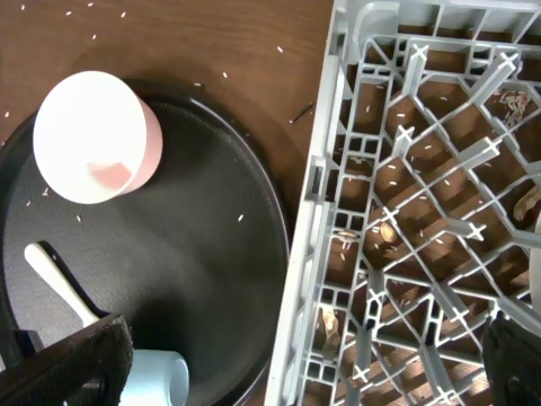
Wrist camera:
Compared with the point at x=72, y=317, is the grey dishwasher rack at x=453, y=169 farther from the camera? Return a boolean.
false

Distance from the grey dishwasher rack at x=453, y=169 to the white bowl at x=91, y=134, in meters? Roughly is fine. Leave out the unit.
0.35

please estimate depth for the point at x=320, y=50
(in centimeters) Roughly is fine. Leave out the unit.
34

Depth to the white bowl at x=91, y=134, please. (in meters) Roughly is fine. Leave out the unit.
0.39

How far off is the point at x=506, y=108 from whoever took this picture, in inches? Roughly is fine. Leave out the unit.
11

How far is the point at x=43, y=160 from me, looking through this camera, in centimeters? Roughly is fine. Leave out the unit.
36

